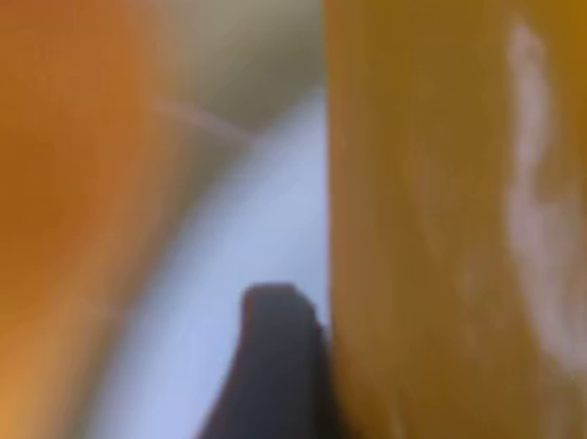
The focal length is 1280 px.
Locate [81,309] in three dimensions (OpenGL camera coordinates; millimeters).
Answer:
(-44, -19, -262)

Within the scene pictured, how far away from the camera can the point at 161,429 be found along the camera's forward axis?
0.859 ft

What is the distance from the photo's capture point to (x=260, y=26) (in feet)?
0.90

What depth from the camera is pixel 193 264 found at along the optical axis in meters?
0.27

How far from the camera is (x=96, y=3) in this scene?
26.4cm

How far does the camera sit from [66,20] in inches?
10.32

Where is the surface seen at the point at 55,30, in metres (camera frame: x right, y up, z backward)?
(-0.049, 0.039, -0.261)

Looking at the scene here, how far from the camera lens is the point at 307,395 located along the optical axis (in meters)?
0.10

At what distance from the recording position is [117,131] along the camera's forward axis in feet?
0.86

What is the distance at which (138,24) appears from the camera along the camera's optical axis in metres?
0.27

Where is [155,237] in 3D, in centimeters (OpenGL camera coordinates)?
(-2.9, -0.4, -26.7)

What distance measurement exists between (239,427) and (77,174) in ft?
0.56

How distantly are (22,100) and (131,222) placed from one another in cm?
3.4

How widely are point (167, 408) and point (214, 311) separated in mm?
22

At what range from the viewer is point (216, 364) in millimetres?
263
